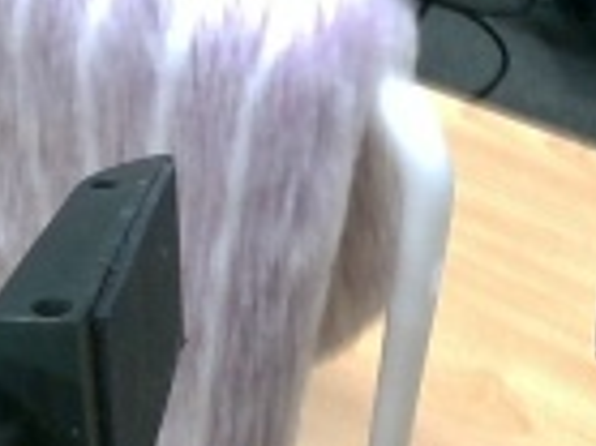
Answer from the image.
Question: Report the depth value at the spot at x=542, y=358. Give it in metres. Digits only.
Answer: 0.342

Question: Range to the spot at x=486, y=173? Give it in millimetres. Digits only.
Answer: 427

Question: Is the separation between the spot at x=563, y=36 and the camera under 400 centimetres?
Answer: Yes

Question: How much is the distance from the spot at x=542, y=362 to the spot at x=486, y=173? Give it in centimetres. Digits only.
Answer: 11.4

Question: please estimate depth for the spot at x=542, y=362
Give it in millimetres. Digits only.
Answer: 341

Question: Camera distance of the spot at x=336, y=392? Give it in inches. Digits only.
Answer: 12.9

